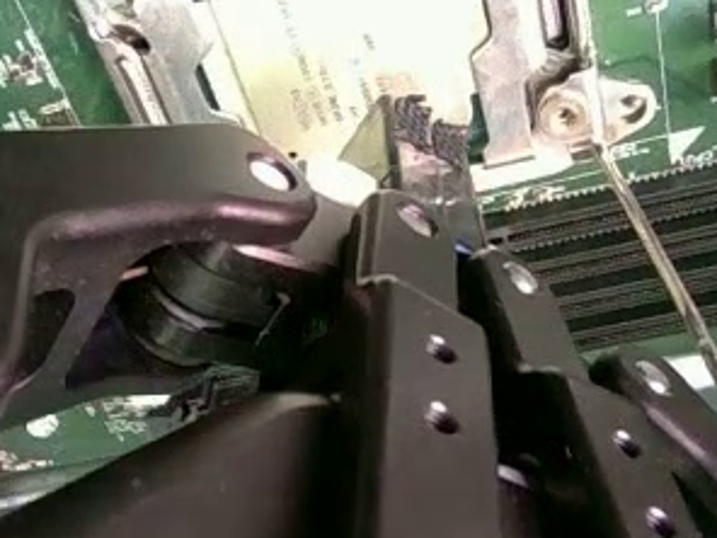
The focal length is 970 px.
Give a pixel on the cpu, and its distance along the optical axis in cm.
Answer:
[308,13], 16.6 cm

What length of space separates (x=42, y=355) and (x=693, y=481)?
7.6 cm

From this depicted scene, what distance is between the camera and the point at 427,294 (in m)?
0.115

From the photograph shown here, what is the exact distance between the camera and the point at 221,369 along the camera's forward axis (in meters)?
0.122

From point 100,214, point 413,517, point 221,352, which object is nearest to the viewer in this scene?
point 413,517

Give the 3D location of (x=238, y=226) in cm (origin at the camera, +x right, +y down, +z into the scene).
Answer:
(-1.4, -0.5, 11.3)

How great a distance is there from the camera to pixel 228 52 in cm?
17.1

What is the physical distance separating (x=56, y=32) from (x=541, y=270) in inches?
4.17

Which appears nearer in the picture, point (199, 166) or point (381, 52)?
point (199, 166)

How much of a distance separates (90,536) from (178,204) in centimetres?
4.7

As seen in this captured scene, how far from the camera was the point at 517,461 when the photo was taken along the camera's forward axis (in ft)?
0.347

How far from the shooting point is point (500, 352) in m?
0.116

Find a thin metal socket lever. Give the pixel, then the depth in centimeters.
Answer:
(667, 277), 19.9 centimeters

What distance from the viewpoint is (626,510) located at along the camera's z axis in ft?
0.292

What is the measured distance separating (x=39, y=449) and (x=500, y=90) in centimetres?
14.8

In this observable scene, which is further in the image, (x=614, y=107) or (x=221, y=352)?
(x=614, y=107)

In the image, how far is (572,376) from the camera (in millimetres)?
111

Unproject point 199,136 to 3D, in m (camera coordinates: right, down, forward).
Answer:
(-0.020, -0.016, 0.119)

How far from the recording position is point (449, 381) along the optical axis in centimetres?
9.5
